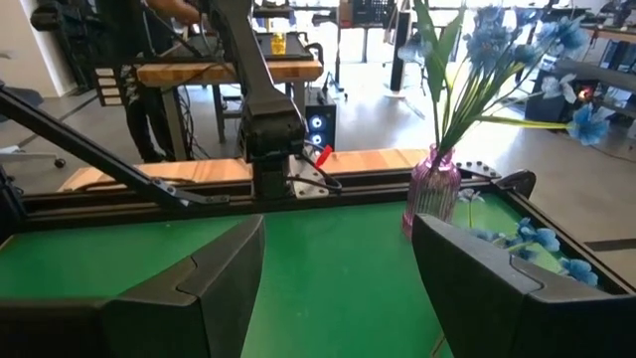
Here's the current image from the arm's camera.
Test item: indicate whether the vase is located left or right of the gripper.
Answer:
right
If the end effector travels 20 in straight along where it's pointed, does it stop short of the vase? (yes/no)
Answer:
no
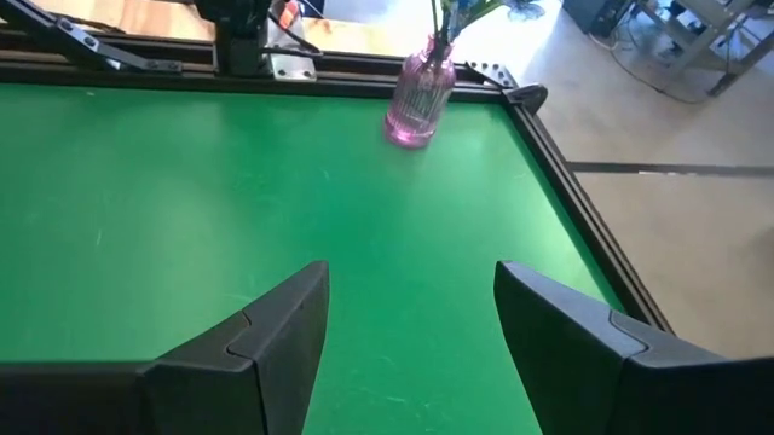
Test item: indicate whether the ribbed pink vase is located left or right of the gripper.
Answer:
right
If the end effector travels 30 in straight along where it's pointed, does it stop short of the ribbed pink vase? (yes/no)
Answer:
no
